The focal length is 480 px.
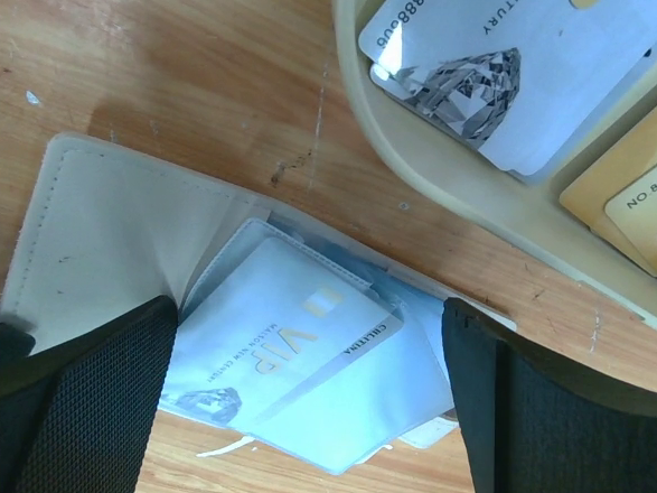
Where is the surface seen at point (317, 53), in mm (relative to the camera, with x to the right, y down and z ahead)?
(-3, -48, 118)

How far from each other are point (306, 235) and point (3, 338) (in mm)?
87

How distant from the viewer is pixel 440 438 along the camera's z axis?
221 millimetres

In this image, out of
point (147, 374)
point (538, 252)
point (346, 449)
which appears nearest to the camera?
point (538, 252)

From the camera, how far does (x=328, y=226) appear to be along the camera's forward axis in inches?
5.84

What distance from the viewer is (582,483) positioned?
0.225 ft

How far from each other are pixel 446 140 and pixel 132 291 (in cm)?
9.7

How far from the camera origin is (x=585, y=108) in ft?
0.390

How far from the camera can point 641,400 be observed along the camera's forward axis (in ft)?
0.234

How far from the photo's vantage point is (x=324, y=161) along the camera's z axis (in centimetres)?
13.6

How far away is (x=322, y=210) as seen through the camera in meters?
0.145

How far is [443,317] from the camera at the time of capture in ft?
0.491

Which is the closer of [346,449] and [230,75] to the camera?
[230,75]

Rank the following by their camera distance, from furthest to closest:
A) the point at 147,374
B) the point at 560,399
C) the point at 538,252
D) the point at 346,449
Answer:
the point at 346,449, the point at 147,374, the point at 538,252, the point at 560,399

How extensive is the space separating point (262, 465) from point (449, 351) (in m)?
0.130

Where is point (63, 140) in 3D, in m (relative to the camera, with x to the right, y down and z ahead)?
(-0.061, -0.024, 0.109)

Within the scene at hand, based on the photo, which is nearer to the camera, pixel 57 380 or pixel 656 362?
pixel 57 380

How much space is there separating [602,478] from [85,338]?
10.0 centimetres

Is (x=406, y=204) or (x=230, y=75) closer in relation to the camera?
(x=230, y=75)

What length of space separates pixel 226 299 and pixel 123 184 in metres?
0.044

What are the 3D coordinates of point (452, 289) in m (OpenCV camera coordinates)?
(0.043, 0.015, 0.167)

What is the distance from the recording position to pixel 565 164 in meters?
0.132

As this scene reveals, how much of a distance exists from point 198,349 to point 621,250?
13.6 centimetres
